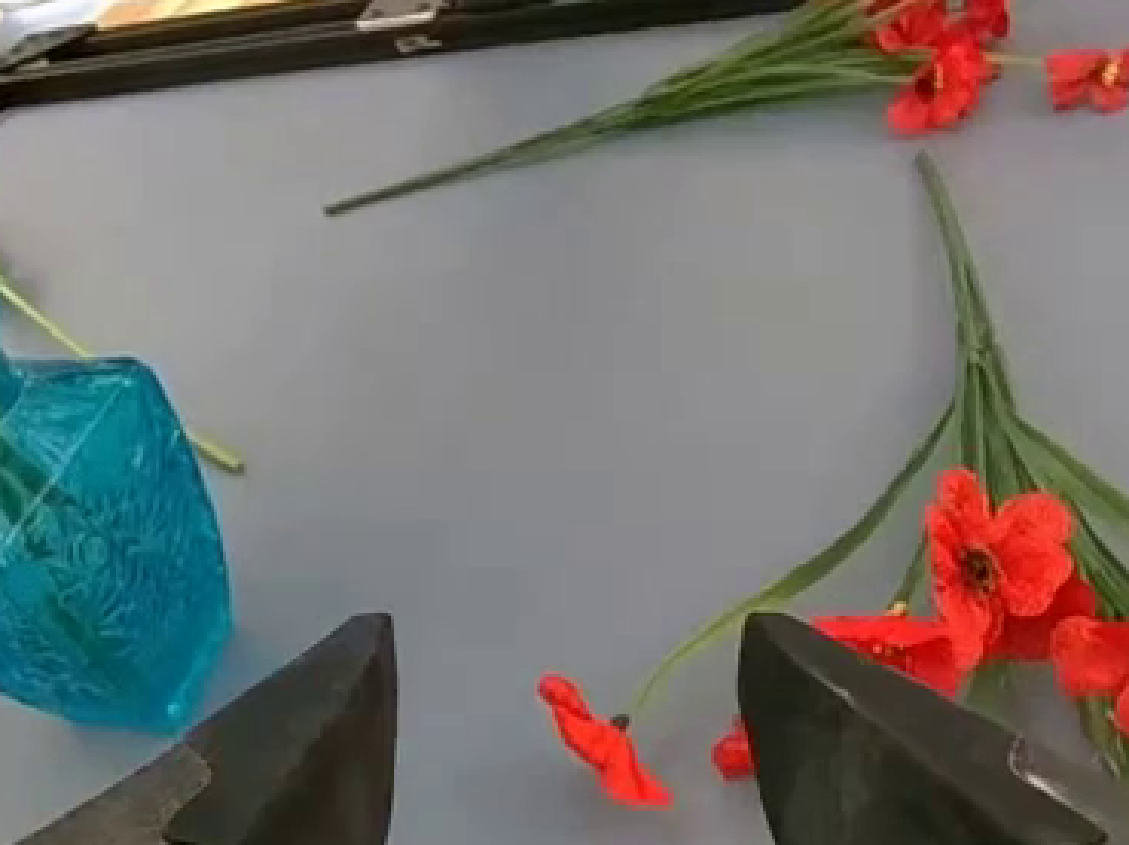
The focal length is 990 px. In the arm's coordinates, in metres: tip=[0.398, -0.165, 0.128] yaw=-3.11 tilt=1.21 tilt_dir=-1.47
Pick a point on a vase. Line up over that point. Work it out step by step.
Vase: at (25, 559)
Spot straight below the gripper: below the picture
Error right in the picture ≈ -0.115 m
Error up in the picture ≈ 0.078 m
Picture right, in the arm's axes = (cos(yaw), sin(yaw)) = (cos(-3.11), sin(-3.11)) = (-1.000, -0.032)
Picture up, in the arm's axes = (-sin(yaw), cos(yaw)) = (0.032, -1.000)
Move = error right × picture right + error up × picture up = -0.115 × (-1.000, -0.032) + 0.078 × (0.032, -1.000) = (0.117, -0.074) m
Goal = tip + move = (0.398, -0.165) + (0.117, -0.074) = (0.515, -0.239) m
Distance to move = √(0.117² + (-0.074)²) = 0.138 m
Lined up to begin with (within 0.02 m)? 0.138 ≥ 0.02, so no
